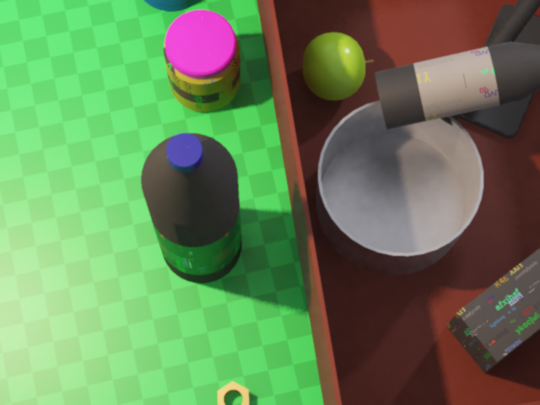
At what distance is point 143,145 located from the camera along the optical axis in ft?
4.367

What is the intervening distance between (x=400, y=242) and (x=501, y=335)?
16.1cm

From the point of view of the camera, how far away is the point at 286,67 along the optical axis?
1.356 meters

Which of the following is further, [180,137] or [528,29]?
[528,29]

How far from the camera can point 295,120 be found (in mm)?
1338

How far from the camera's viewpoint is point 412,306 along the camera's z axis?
1.277 m

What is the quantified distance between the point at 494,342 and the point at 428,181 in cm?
21.0

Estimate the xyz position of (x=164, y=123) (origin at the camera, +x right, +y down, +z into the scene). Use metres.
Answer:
(-0.119, -0.089, 1.339)

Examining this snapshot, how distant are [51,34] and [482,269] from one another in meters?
0.555

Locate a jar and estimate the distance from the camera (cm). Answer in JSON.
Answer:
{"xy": [202, 61], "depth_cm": 124.5}

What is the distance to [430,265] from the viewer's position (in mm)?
1291

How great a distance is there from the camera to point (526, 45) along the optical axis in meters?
1.184

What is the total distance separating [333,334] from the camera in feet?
4.160

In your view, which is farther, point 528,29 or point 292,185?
point 528,29

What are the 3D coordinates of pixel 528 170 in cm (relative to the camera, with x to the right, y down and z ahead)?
(28.7, -3.6, 132.3)

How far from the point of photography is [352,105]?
52.90 inches

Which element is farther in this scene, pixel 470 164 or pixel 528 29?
pixel 528 29

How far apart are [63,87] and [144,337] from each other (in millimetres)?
304
